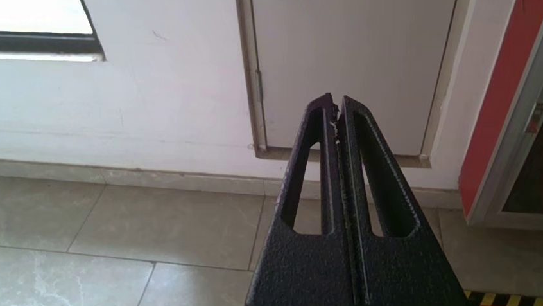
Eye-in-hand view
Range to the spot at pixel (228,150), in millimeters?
Roughly 1400 millimeters from the viewpoint.
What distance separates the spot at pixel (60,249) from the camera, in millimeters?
About 1431 millimeters.
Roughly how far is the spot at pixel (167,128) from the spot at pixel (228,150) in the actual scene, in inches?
About 8.2 inches.
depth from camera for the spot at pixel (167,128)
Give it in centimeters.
It's about 136.9 centimeters away.
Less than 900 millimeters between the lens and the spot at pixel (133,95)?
No
